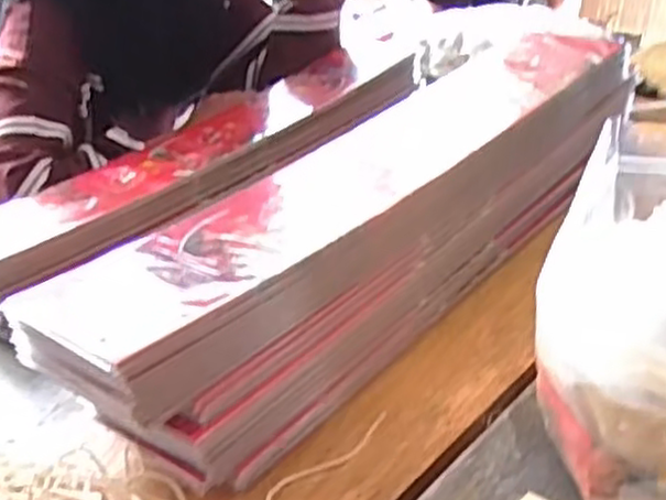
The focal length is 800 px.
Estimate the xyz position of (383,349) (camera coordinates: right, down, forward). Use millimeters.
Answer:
(34, 66, 526)

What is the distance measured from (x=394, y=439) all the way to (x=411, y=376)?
0.205ft

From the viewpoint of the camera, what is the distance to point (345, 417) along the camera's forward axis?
48.9 centimetres

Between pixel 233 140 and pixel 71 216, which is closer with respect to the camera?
pixel 71 216

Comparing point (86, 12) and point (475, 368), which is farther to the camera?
point (86, 12)

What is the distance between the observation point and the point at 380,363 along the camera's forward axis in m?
0.526

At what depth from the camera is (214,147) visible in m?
0.815

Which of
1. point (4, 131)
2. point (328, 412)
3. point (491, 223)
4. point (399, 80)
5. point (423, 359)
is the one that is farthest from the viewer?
point (399, 80)

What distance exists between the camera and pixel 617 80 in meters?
0.733

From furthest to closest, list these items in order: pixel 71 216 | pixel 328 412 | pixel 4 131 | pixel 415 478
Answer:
pixel 4 131, pixel 71 216, pixel 328 412, pixel 415 478

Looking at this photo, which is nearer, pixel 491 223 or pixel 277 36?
pixel 491 223

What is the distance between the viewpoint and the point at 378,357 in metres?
0.523

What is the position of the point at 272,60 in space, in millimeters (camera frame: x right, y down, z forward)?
(-77, -242, 1052)

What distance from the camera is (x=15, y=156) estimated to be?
78.6cm

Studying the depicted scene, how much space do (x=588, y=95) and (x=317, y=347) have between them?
1.209 feet

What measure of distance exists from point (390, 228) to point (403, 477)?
0.165m

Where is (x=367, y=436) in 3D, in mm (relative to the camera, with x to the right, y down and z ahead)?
(21, 112, 475)

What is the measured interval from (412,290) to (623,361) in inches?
7.70

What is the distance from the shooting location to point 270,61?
1052mm

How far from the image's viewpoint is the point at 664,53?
1.046 m

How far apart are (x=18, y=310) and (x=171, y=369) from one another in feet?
0.345

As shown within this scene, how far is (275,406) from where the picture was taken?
1.494 feet

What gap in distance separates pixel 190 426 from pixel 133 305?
0.409 feet
